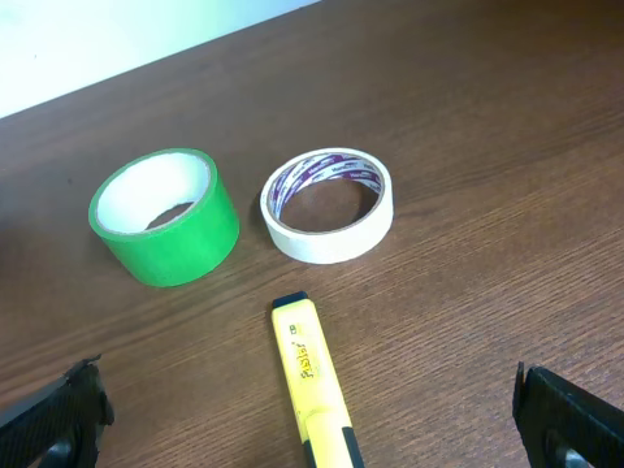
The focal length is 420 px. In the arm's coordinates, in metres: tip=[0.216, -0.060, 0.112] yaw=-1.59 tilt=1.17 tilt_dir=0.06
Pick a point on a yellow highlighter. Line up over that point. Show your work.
Yellow highlighter: pixel (311, 378)
Spot straight below the gripper: below the image
Gap right in the image ≈ -0.022 m
Gap up in the image ≈ 0.050 m
Image right, in the arm's axes = (cos(yaw), sin(yaw)) = (cos(-1.59), sin(-1.59)) = (-0.019, -1.000)
Image up, in the arm's axes = (-sin(yaw), cos(yaw)) = (1.000, -0.019)
Move = gap right × image right + gap up × image up = -0.022 × (-0.019, -1.000) + 0.050 × (1.000, -0.019) = (0.050, 0.021) m
Target = tip + move = (0.216, -0.060) + (0.050, 0.021) = (0.266, -0.039) m
Length of the move = √(0.050² + 0.021²) = 0.054 m
Lined up already (within 0.02 m)? 0.054 ≥ 0.02, so no
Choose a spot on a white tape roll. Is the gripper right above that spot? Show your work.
White tape roll: pixel (329, 204)
Spot straight below the gripper: below the image
Gap right in the image ≈ -0.012 m
Gap up in the image ≈ 0.188 m
Image right, in the arm's axes = (cos(yaw), sin(yaw)) = (cos(-1.59), sin(-1.59)) = (-0.019, -1.000)
Image up, in the arm's axes = (-sin(yaw), cos(yaw)) = (1.000, -0.019)
Move = gap right × image right + gap up × image up = -0.012 × (-0.019, -1.000) + 0.188 × (1.000, -0.019) = (0.188, 0.008) m
Target = tip + move = (0.216, -0.060) + (0.188, 0.008) = (0.404, -0.052) m
Length of the move = √(0.188² + 0.008²) = 0.188 m
Lined up (within 0.02 m)? 0.188 ≥ 0.02, so no
